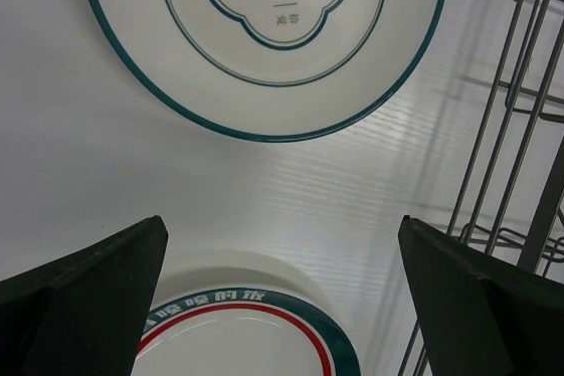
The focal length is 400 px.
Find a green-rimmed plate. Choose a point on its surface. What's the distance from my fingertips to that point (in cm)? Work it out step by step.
Where the fingertips would meet: pixel (280, 224), depth ~ 14.9 cm
Green-rimmed plate: pixel (270, 36), depth ~ 23.1 cm
Ahead = object depth - fingertip depth = 23.1 - 14.9 = 8.2 cm
Right of the fingertips ~ -0.9 cm
Down from the fingertips ~ -10.0 cm
Total distance = sqrt(ahead**2 + right**2 + down**2) = sqrt(8.2**2 + (-0.9)**2 + (-10.0)**2) = 13.0 cm
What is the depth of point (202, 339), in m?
0.266
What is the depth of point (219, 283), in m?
0.264
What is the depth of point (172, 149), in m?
0.236
